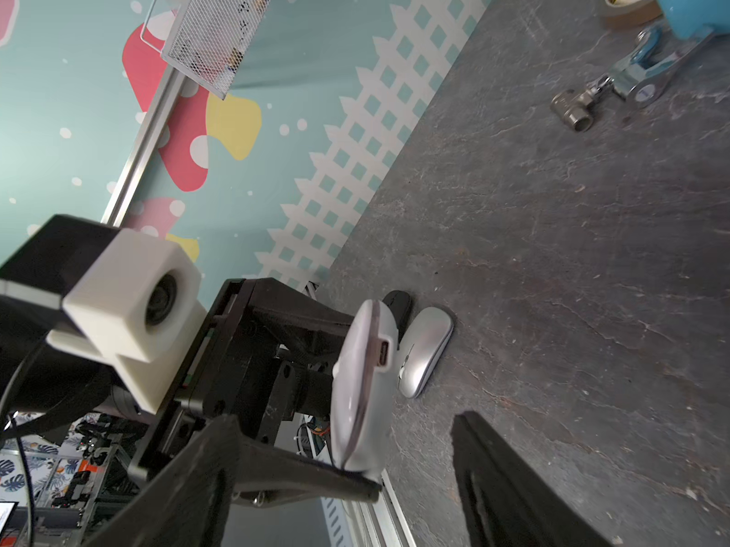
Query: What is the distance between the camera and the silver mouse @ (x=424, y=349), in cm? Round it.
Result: 38 cm.
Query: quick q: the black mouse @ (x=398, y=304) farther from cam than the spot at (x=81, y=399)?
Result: Yep.
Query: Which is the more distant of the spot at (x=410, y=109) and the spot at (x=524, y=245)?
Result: The spot at (x=410, y=109).
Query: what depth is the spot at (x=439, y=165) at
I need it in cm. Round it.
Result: 53 cm.
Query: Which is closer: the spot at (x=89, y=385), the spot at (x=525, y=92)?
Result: The spot at (x=89, y=385).
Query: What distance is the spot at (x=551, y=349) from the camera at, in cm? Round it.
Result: 30 cm.
